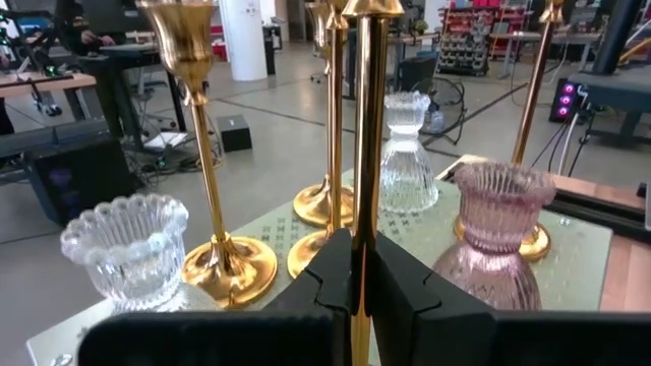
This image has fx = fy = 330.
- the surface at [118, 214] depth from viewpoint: 122mm
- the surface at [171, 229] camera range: 114mm
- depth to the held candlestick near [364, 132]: 81mm
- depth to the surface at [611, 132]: 2978mm
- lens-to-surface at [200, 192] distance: 2408mm
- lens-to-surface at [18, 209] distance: 2185mm
